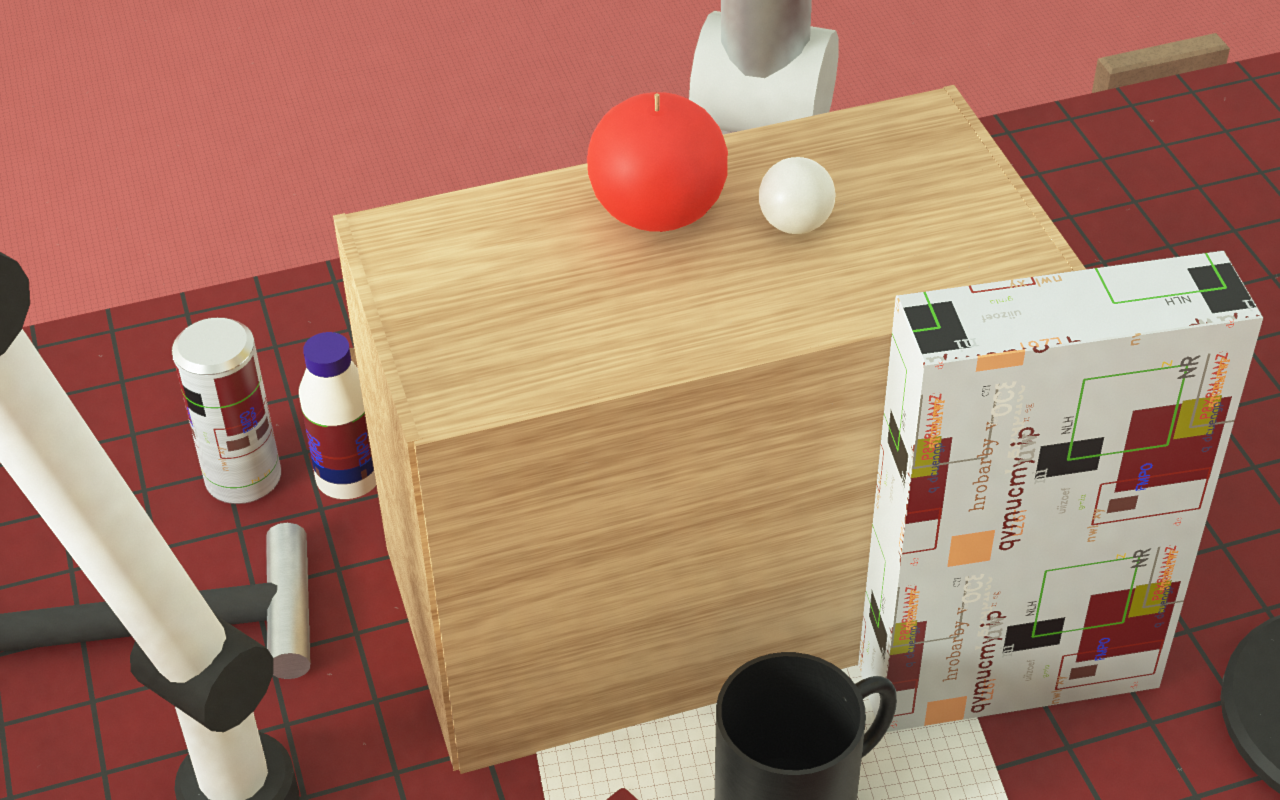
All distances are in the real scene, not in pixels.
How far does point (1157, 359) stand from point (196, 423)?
2.087 ft

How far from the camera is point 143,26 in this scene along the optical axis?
3351 mm

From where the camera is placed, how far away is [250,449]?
4.446 feet

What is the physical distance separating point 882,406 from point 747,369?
97 millimetres

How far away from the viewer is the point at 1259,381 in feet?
4.793

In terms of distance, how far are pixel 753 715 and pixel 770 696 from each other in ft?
0.056

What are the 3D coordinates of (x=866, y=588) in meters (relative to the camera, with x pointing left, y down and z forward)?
(-0.138, 0.115, 1.228)

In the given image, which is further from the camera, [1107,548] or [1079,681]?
[1079,681]

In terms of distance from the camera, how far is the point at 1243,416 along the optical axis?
56.55 inches

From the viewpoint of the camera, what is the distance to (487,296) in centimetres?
110.3

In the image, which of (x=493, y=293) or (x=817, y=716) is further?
(x=817, y=716)

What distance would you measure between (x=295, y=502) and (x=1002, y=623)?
500mm

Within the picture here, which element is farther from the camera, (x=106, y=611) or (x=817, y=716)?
(x=106, y=611)

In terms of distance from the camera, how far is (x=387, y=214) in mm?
1153

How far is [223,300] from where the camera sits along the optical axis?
153.9 cm

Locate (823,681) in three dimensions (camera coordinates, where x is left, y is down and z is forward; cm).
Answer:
(-10.6, 16.3, 116.5)

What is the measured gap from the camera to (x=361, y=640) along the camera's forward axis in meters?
1.307
